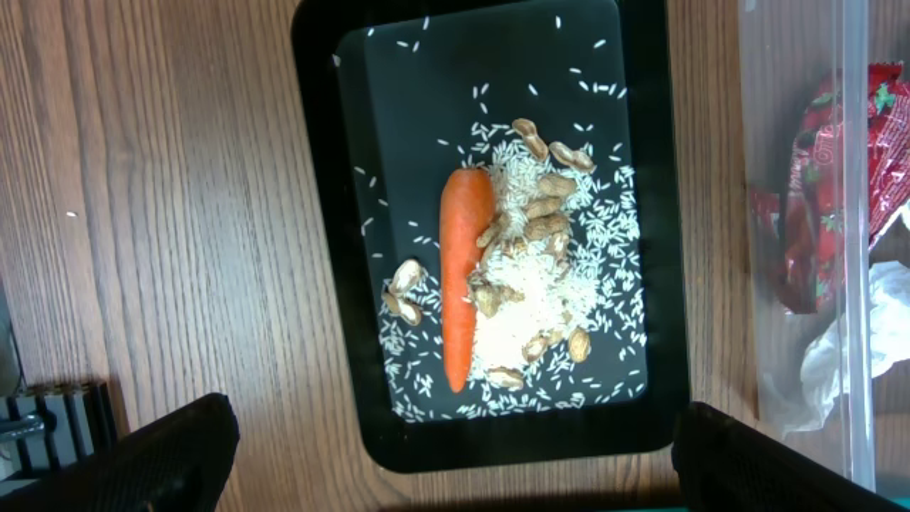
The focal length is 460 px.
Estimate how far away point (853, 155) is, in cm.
18.0
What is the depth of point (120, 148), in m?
0.288
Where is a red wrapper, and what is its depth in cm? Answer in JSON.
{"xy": [804, 229], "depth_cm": 23.8}
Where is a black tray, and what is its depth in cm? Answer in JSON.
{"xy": [627, 427], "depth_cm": 28.9}
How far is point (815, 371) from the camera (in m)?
0.267
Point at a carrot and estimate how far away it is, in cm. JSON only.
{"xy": [469, 198], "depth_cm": 25.4}
